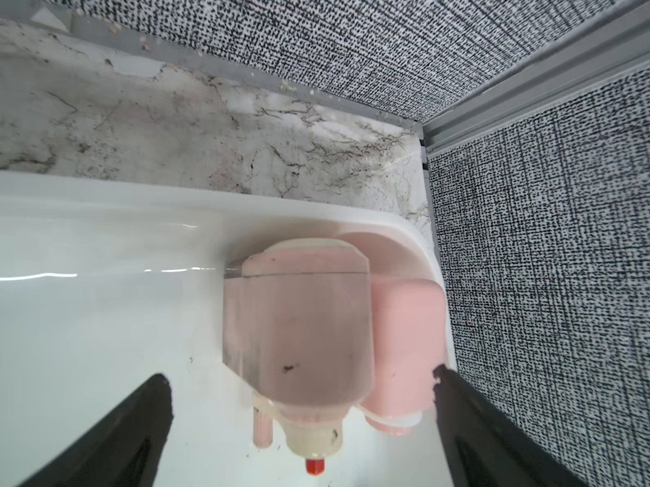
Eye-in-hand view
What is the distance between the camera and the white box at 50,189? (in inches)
2.9 in
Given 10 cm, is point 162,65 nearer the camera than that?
no
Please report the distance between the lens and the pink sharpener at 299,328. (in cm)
10.2 cm
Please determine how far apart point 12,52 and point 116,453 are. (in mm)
182 mm
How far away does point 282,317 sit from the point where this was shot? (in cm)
10.3 cm
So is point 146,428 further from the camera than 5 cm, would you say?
yes
